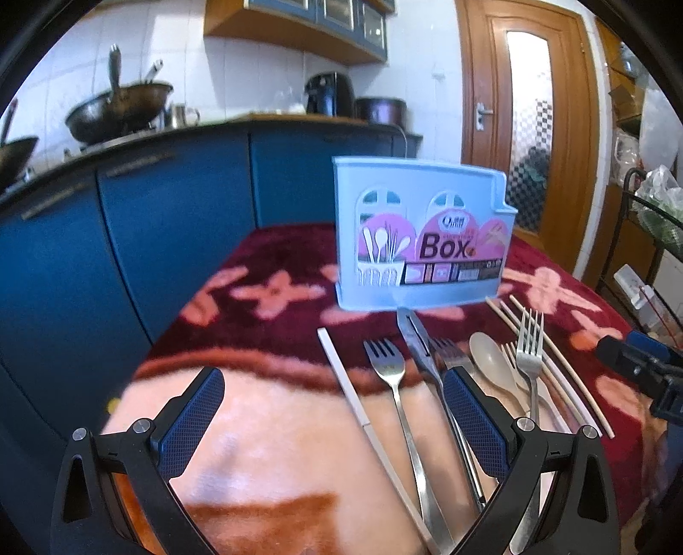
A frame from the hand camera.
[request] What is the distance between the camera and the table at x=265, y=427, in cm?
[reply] 13.9 centimeters
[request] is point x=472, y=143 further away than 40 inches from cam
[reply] yes
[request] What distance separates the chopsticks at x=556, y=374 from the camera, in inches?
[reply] 6.0 inches
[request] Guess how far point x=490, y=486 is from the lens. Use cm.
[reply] 9.5 centimeters
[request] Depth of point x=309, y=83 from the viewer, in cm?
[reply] 96.1 centimeters
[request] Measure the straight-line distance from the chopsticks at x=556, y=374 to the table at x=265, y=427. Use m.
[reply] 0.222 meters
